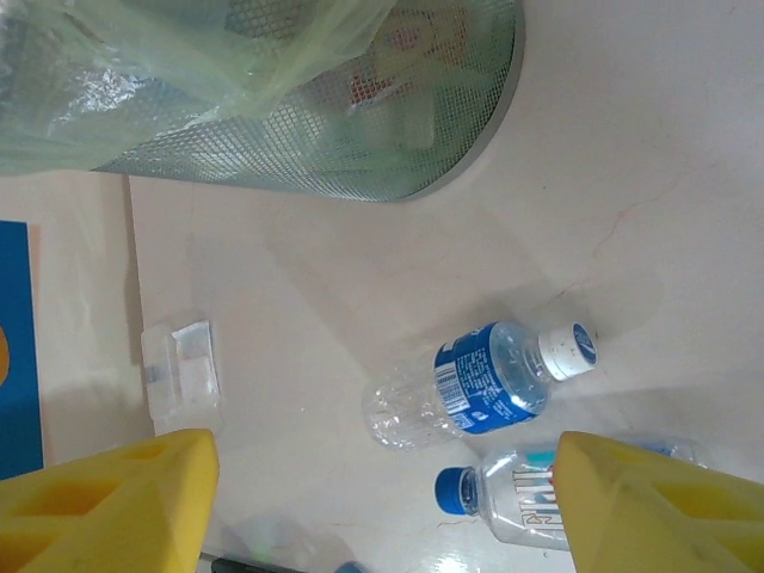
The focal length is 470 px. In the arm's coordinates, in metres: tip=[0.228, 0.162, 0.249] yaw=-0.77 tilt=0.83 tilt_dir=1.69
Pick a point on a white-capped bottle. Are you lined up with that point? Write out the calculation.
White-capped bottle: at (484, 382)
Where the gripper would land if lowered vertically: (648, 351)
Offset right in the image ~ -0.073 m
Offset up in the image ~ -0.019 m
Image right, in the arm's axes = (cos(yaw), sin(yaw)) = (cos(-0.77), sin(-0.77)) = (0.718, -0.696)
Image up, in the arm's axes = (-sin(yaw), cos(yaw)) = (0.696, 0.718)
Move = offset right * image right + offset up * image up = -0.073 * (0.718, -0.696) + (-0.019) * (0.696, 0.718) = (-0.066, 0.037) m
Target = tip + move = (0.228, 0.162) + (-0.066, 0.037) = (0.162, 0.199) m
Distance to move = sqrt((-0.066)**2 + 0.037**2) = 0.076 m
Lined up (within 0.02 m)? 0.076 >= 0.02, so no
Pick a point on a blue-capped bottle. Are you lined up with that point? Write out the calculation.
Blue-capped bottle: at (525, 496)
Where the gripper would land if lowered vertically: (648, 351)
Offset right in the image ~ -0.053 m
Offset up in the image ~ -0.083 m
Image right, in the arm's axes = (cos(yaw), sin(yaw)) = (cos(-0.77), sin(-0.77)) = (0.718, -0.696)
Image up, in the arm's axes = (-sin(yaw), cos(yaw)) = (0.696, 0.718)
Move = offset right * image right + offset up * image up = -0.053 * (0.718, -0.696) + (-0.083) * (0.696, 0.718) = (-0.096, -0.023) m
Target = tip + move = (0.228, 0.162) + (-0.096, -0.023) = (0.132, 0.139) m
Distance to move = sqrt((-0.096)**2 + (-0.023)**2) = 0.099 m
Lined up (within 0.02 m)? 0.099 >= 0.02, so no
